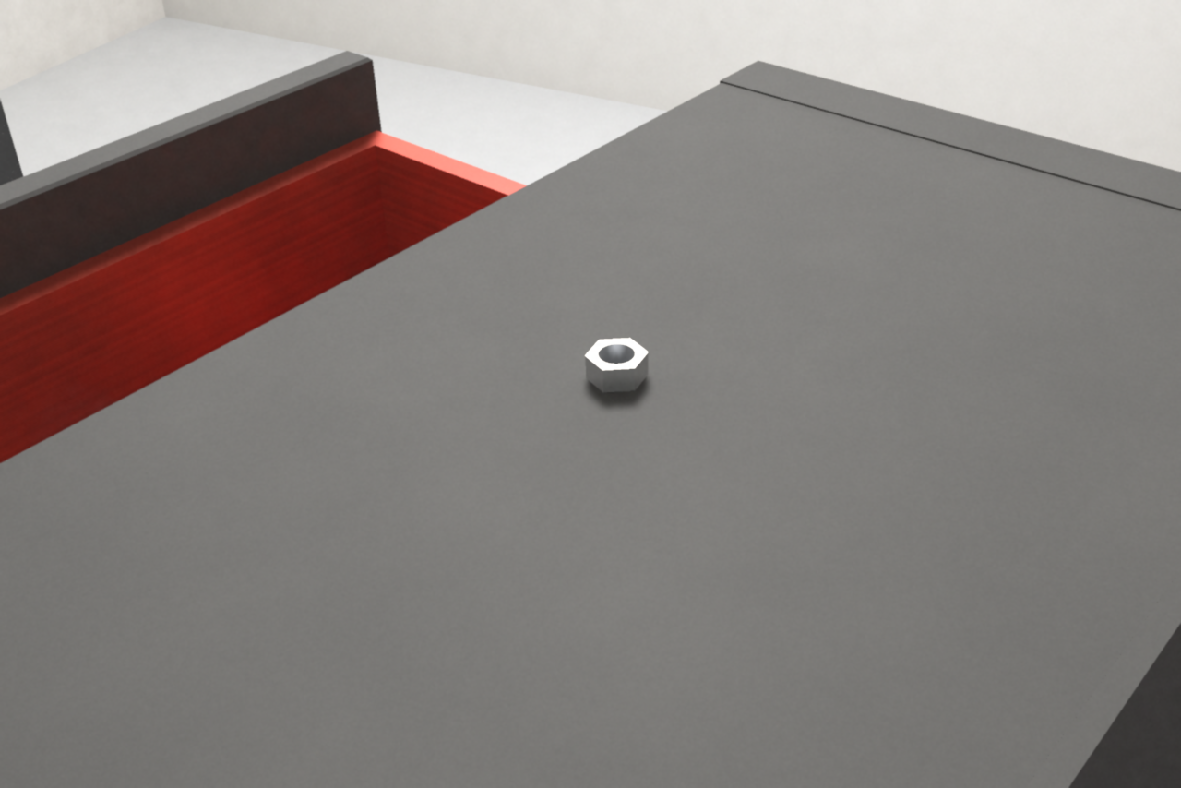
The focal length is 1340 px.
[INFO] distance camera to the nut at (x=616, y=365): 23.4 centimeters
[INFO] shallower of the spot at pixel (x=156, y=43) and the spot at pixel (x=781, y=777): the spot at pixel (x=781, y=777)
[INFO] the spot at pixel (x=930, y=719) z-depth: 17.4 centimeters
